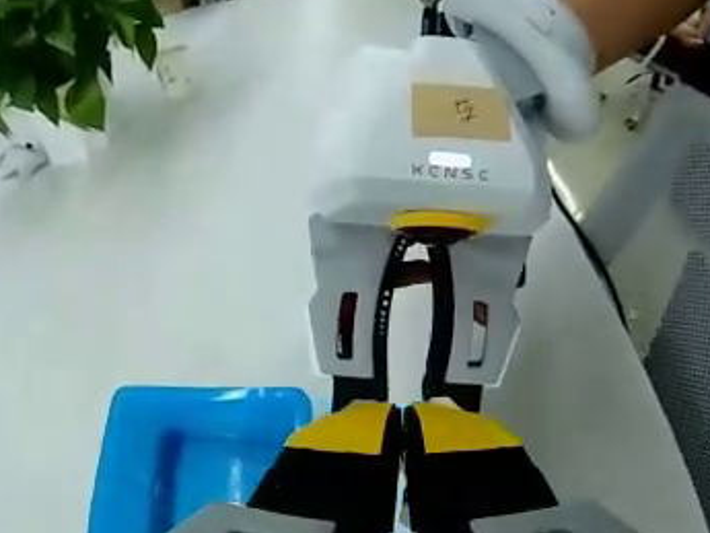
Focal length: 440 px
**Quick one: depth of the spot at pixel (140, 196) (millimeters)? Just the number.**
464

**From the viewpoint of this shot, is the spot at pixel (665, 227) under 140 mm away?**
No.

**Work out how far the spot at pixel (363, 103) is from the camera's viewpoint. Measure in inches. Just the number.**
4

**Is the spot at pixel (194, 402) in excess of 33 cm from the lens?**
No.

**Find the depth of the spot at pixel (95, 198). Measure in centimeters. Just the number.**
47

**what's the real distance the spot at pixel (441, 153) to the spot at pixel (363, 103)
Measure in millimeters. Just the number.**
25

